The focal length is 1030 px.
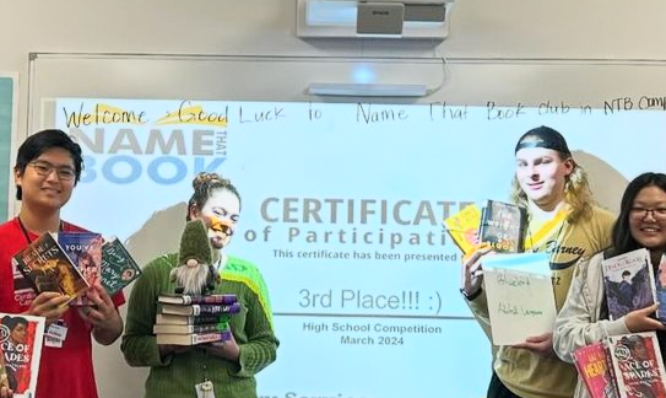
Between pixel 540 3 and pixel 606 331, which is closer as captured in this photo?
pixel 606 331

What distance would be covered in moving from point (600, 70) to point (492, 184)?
1.96ft

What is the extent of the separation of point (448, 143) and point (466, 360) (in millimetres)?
806

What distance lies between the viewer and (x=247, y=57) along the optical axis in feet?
12.8

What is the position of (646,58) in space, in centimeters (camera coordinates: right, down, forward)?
(119, -53, 389)

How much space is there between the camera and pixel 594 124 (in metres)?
3.85

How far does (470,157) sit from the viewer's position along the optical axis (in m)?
3.87

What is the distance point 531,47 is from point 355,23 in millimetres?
685

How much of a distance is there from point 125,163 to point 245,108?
495mm

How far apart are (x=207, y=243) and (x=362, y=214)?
79 cm

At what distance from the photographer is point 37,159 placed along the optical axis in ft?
10.4

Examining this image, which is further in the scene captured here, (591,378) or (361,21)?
(361,21)

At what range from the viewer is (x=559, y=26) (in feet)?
12.8

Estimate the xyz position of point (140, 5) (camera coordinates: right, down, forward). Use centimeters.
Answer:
(-74, -74, 392)

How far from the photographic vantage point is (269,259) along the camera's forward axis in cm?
386

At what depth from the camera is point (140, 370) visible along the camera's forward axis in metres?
3.86

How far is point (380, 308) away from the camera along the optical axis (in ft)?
12.7

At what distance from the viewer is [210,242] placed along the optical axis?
11.2ft

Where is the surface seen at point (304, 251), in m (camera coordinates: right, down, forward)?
(-0.11, 0.19, 3.87)

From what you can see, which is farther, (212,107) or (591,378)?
(212,107)

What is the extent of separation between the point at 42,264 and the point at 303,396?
1.19m
